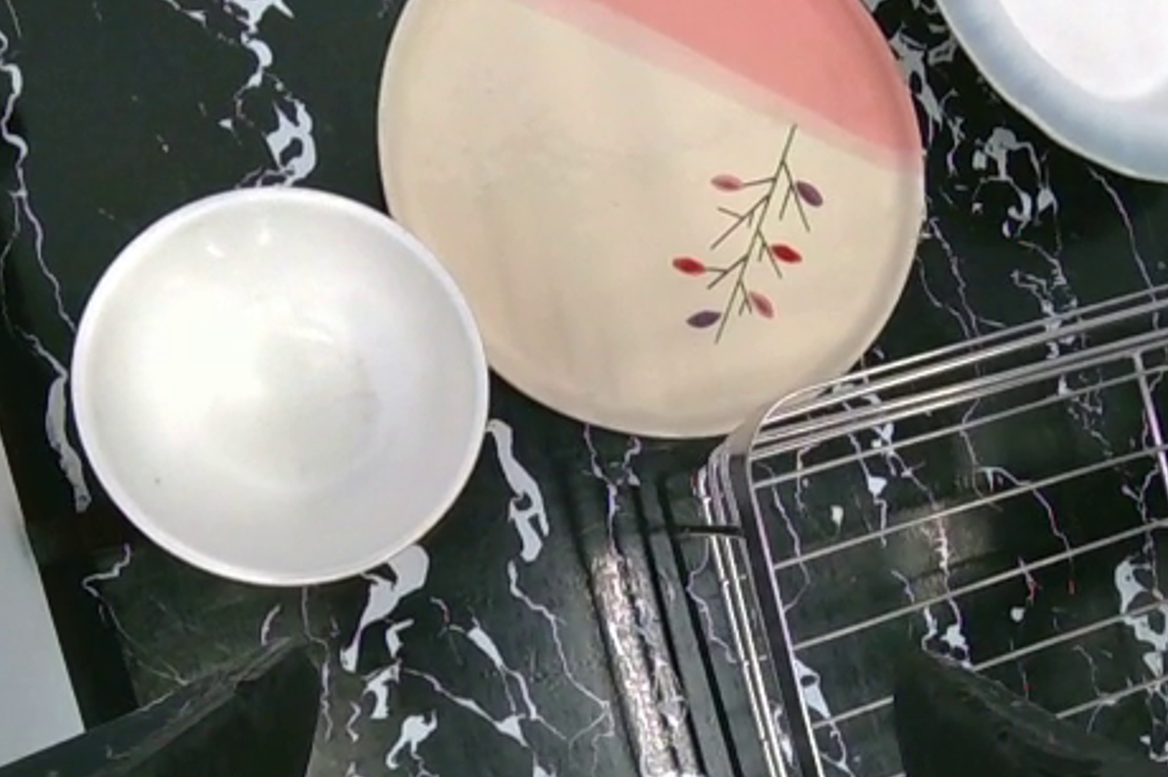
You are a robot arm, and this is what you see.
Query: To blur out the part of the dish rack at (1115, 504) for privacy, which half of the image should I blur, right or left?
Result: Right.
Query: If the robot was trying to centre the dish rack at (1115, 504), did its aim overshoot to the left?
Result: Yes.
